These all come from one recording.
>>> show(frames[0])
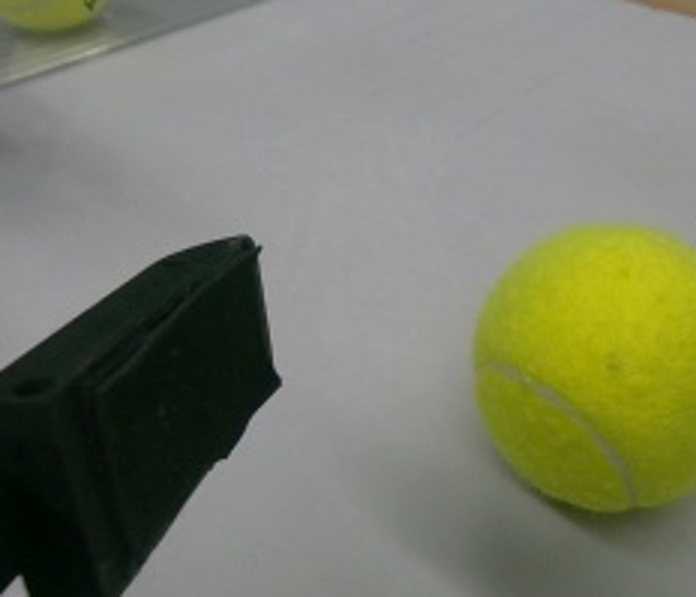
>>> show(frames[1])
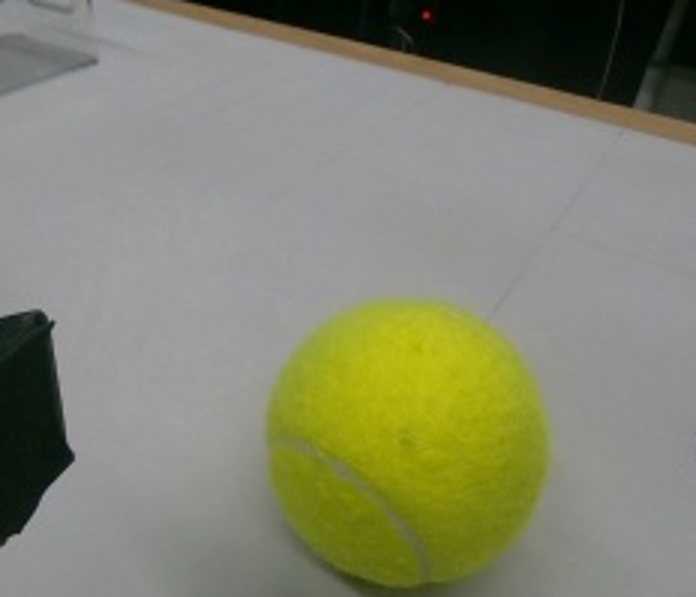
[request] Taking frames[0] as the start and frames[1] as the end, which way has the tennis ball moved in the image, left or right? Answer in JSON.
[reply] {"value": "left"}
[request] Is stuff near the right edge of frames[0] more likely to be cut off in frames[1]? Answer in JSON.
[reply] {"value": "no"}
